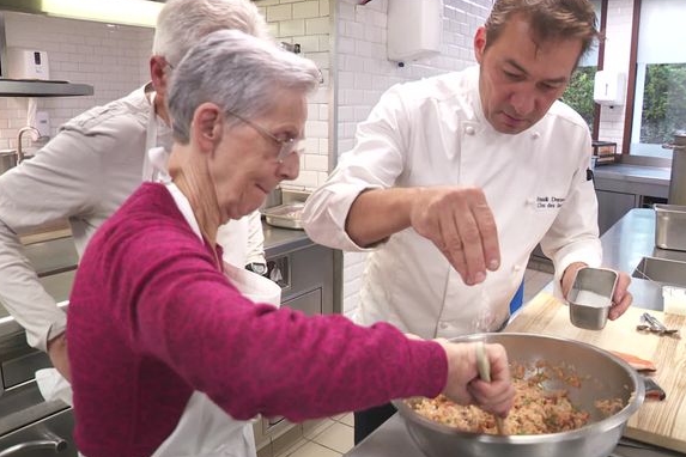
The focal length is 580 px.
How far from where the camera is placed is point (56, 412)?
2107mm

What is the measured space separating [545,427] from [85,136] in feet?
4.49

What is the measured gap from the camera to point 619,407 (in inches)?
46.6

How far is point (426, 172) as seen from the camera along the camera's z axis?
1.77m

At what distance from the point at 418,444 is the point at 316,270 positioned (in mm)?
2362

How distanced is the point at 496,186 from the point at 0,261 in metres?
1.44

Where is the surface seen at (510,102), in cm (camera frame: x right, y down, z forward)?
(45, -34, 154)

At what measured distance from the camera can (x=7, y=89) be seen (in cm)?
245

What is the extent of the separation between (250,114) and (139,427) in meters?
0.55

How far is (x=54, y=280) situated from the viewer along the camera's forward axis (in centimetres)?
233

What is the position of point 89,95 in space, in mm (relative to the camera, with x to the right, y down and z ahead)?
(-1319, -694, 2996)

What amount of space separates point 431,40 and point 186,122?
295cm

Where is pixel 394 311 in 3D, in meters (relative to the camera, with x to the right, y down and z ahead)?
(0.17, 0.27, 1.85)

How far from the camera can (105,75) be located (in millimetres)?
3423

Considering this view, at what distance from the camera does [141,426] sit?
0.97m

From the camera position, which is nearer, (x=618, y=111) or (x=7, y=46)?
(x=7, y=46)

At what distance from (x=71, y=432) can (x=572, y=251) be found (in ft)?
6.28

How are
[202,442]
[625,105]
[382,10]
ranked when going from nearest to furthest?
[202,442] < [382,10] < [625,105]

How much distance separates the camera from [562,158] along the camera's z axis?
185cm

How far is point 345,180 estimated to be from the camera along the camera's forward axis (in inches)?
60.8

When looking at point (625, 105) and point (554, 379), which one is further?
point (625, 105)

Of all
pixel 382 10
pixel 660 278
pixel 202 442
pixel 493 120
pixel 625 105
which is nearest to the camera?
pixel 202 442

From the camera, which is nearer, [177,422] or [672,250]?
[177,422]
